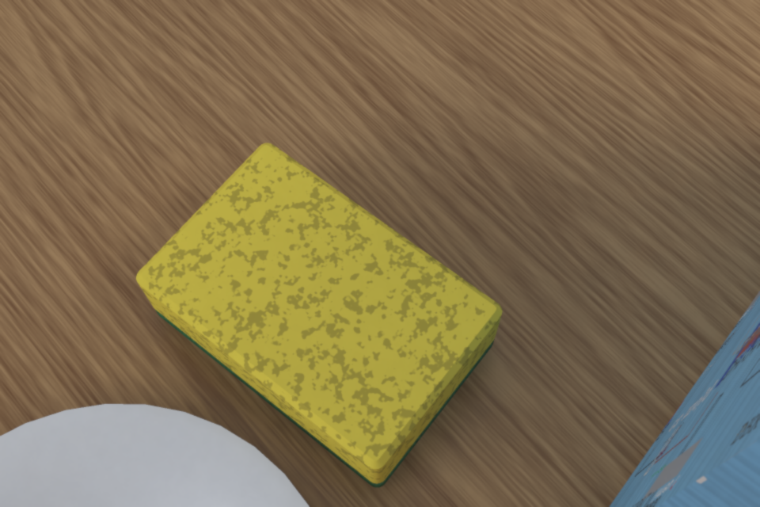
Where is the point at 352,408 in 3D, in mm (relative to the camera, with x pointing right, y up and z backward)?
(-8, -45, -280)

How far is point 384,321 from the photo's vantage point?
0.291 meters

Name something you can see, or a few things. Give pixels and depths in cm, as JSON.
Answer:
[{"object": "sponge", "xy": [322, 310], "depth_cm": 29.3}]

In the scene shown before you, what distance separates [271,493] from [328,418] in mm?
31

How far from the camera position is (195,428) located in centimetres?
29.4

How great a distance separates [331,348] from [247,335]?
2.6cm

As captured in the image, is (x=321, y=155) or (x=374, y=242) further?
(x=321, y=155)

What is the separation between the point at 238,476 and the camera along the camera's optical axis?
29.0cm

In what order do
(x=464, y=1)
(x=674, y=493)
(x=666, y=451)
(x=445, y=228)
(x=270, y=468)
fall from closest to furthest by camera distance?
1. (x=674, y=493)
2. (x=666, y=451)
3. (x=270, y=468)
4. (x=445, y=228)
5. (x=464, y=1)

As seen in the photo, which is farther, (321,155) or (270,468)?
(321,155)

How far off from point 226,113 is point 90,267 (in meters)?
0.076

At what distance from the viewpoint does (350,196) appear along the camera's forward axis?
0.345 metres

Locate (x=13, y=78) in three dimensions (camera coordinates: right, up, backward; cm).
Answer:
(-14.0, 6.7, -36.7)

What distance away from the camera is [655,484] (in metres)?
0.222

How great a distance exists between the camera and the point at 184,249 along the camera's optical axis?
11.88 inches

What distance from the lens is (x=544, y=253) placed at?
1.097ft

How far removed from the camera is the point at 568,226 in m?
0.339

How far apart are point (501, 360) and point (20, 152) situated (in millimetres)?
191
